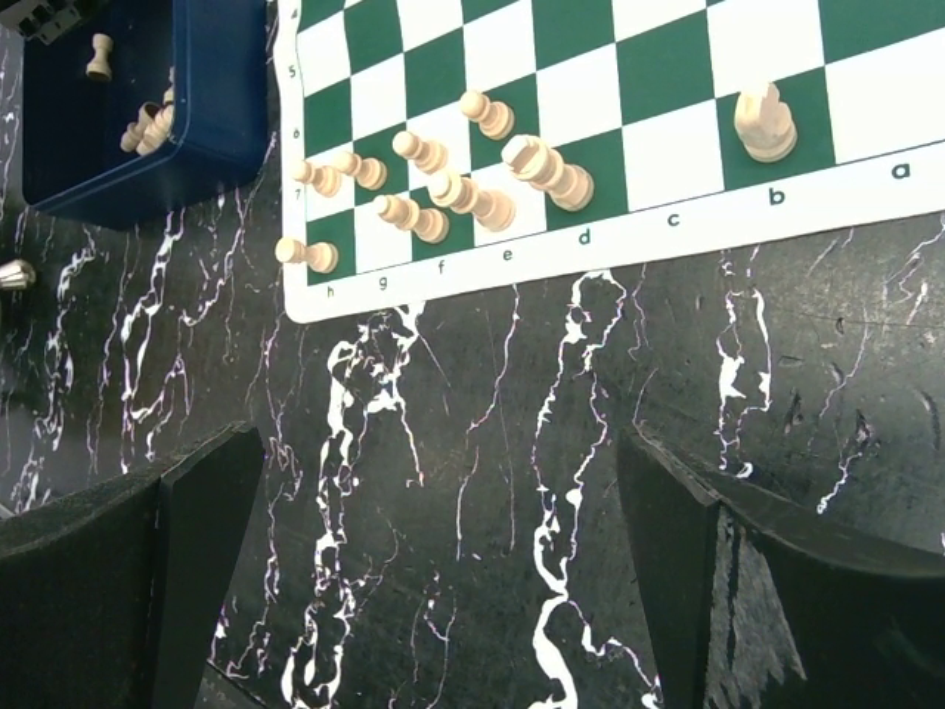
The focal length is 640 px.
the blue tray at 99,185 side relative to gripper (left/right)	left
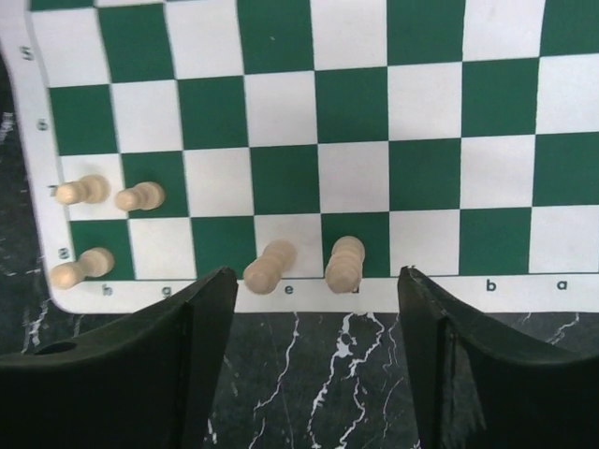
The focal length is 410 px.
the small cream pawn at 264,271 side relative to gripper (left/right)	left
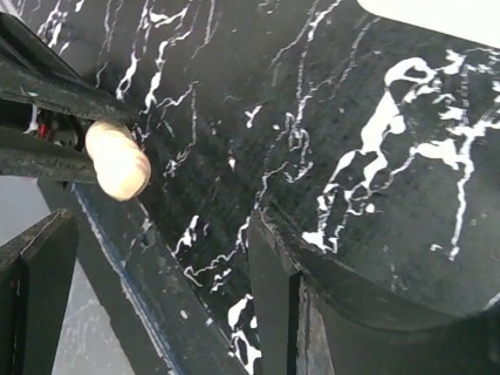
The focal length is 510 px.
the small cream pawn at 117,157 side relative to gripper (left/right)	left
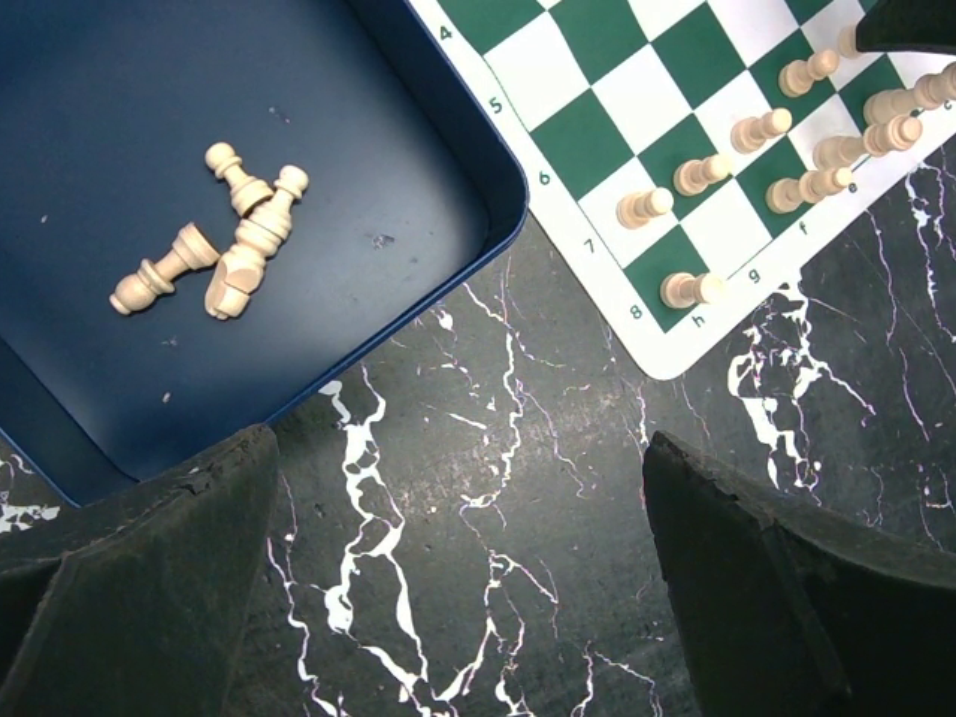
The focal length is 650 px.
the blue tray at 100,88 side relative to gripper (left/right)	left
